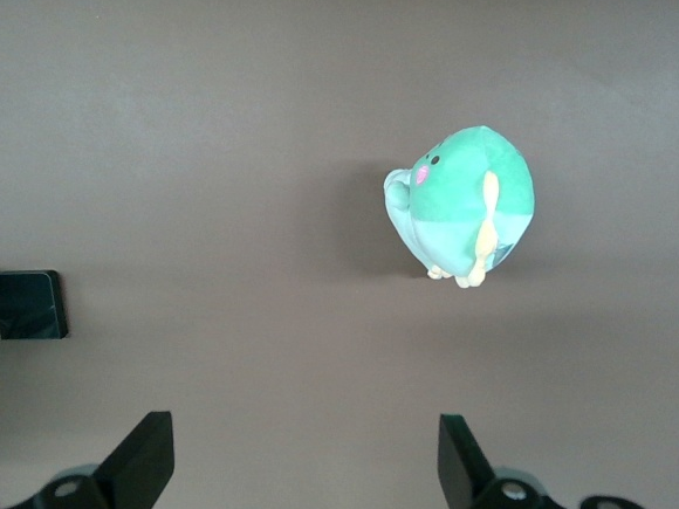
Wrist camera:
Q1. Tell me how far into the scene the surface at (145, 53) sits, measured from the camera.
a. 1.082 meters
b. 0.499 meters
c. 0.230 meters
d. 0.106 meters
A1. b

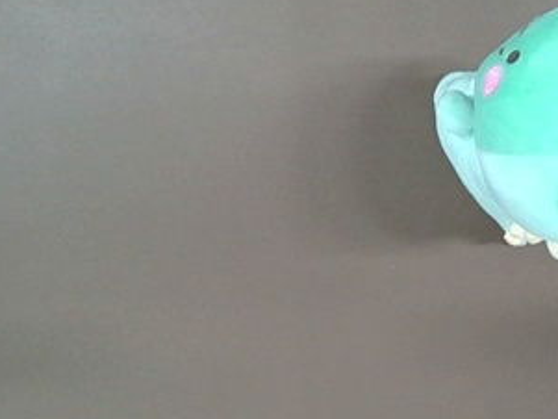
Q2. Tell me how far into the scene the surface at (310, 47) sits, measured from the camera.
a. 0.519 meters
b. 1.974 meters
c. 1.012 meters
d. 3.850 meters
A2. a

